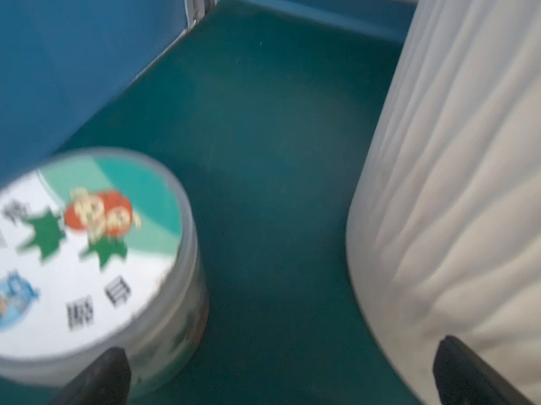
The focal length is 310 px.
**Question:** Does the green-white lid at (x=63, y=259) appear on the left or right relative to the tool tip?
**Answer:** Left.

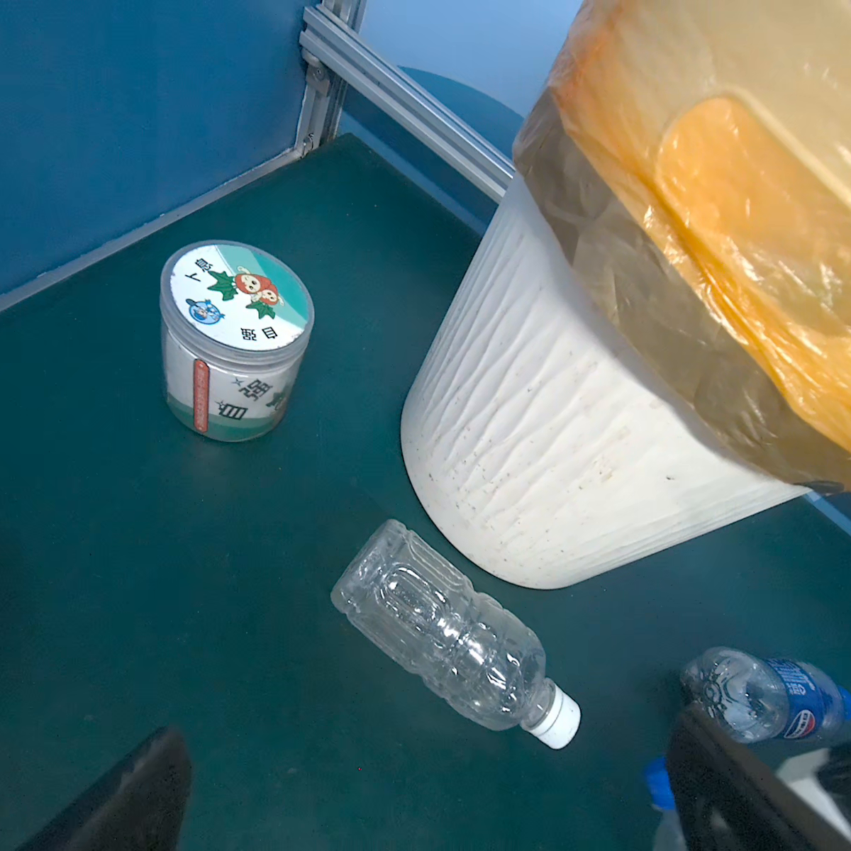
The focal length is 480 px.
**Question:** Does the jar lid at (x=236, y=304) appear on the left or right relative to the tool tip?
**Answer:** Left.

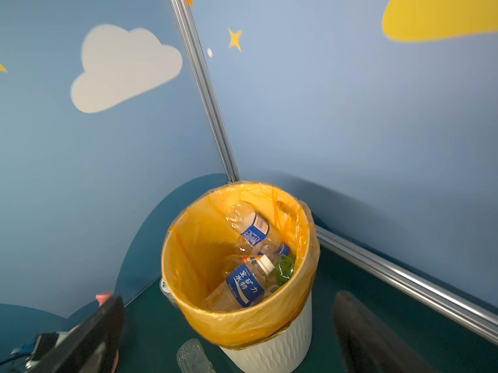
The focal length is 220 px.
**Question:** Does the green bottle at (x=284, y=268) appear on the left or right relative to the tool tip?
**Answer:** Right.

